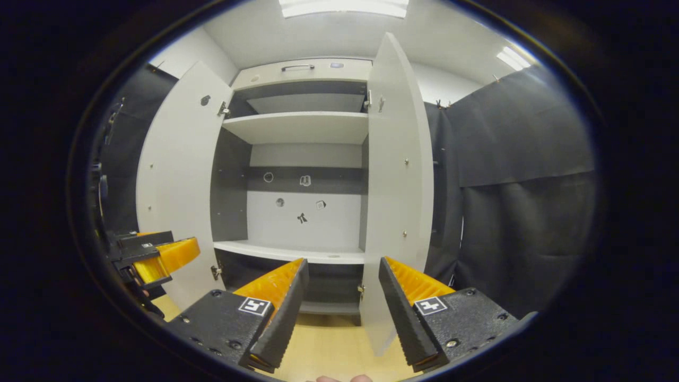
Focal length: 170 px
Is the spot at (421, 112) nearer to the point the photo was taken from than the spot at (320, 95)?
Yes.
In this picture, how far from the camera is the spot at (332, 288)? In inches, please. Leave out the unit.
22.5
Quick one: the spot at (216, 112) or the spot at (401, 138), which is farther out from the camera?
spot at (216, 112)
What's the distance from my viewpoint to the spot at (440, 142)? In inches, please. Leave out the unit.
39.5
